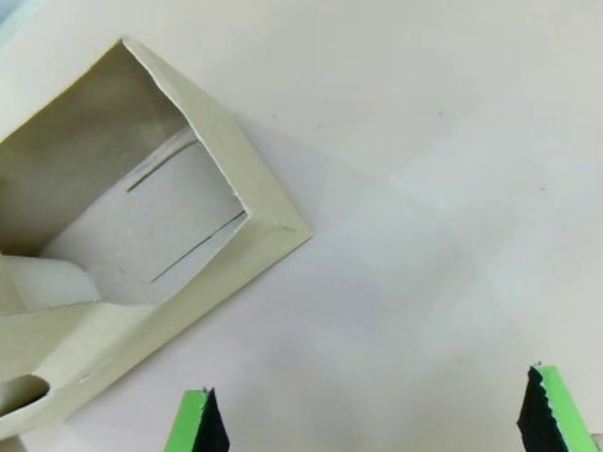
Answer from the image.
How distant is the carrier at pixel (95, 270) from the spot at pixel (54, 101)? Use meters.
I get 0.113 meters.
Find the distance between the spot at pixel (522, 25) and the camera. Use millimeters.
The spot at pixel (522, 25) sits about 233 millimeters away.
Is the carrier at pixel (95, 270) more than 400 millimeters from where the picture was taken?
no
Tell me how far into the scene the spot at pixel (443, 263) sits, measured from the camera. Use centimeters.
The spot at pixel (443, 263) sits about 22.8 centimeters away.
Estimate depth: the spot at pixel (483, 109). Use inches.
Roughly 9.1 inches.
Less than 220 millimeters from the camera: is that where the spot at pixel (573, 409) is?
yes
